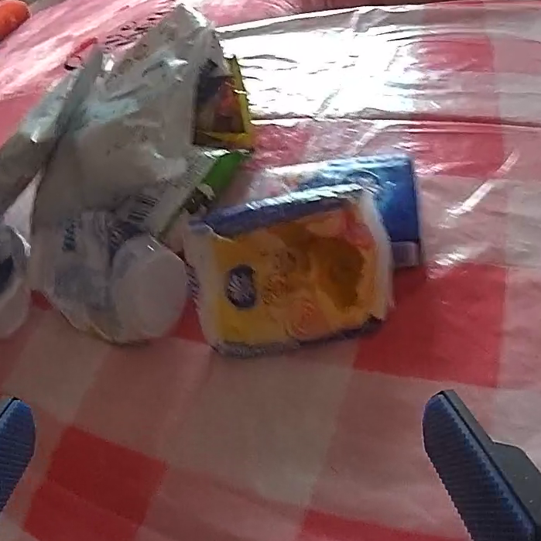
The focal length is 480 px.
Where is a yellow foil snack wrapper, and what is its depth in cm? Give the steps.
Position in the image: (291, 272)
Endpoints: (198, 291), (389, 249)
Apparent size = √((389 - 198)² + (291 - 249)²) = 196 px
True size ≈ 7.8 cm
Depth = focal length · true size / apparent size = 480 · 7.8 / 196 = 19.1 cm
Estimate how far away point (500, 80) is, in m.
0.257
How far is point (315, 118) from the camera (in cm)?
28.7
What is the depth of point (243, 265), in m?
0.188
